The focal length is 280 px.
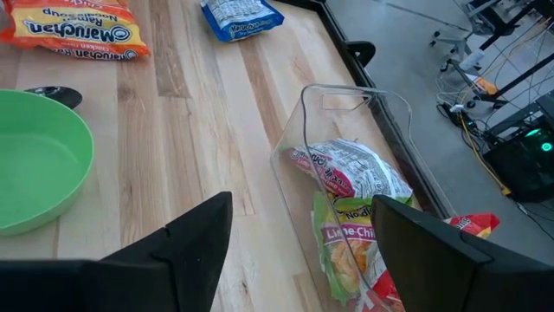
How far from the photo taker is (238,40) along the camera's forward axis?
0.464 meters

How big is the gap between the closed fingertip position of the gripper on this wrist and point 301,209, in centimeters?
23.2

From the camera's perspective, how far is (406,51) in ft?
9.901

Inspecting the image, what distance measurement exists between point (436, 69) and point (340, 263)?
342.6 cm

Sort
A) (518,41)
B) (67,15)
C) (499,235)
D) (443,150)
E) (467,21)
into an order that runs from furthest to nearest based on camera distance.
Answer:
(467,21), (518,41), (443,150), (499,235), (67,15)

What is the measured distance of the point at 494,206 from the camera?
2125 mm

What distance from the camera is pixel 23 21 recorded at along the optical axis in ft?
0.919

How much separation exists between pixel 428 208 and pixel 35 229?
458 mm

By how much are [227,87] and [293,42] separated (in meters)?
0.208

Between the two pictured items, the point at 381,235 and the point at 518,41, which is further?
the point at 518,41

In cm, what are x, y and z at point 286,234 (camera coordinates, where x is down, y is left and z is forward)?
(8.5, -1.1, 31.3)

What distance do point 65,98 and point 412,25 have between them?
13.233 feet

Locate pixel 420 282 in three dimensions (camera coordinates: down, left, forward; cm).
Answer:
(3.4, -3.9, 7.6)

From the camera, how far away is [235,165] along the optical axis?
1.096 feet

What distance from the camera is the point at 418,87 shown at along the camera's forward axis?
269.8 cm

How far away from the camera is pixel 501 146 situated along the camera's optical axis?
2.349 meters

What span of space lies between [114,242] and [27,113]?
135 millimetres

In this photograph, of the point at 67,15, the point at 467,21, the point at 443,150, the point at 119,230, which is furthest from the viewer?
the point at 467,21

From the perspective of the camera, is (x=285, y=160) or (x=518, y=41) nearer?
(x=285, y=160)

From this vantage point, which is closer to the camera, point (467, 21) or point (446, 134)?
point (446, 134)

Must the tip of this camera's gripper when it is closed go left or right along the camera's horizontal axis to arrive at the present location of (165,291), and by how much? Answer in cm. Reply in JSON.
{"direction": "left", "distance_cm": 3.3}

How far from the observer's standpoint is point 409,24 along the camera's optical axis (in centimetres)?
344.6

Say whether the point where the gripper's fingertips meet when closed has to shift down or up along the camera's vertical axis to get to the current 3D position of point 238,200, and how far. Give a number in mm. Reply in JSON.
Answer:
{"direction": "down", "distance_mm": 28}

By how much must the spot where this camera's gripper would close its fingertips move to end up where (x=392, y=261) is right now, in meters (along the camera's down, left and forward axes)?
(0.015, -0.027, -0.019)

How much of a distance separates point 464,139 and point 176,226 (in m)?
2.986

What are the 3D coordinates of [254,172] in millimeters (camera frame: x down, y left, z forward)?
(17, 27, 340)

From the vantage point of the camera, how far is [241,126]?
37.0 centimetres
